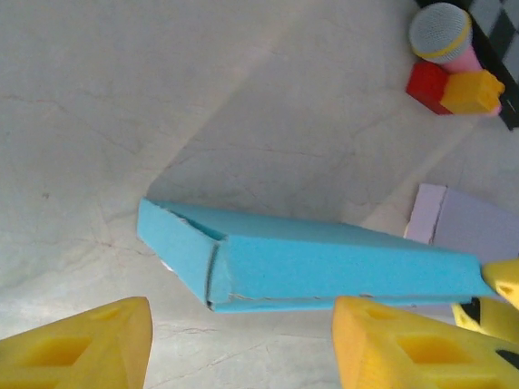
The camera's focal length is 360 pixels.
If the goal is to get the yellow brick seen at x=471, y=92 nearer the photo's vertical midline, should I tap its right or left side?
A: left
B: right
B
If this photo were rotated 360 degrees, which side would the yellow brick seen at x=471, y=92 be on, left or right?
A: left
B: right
B
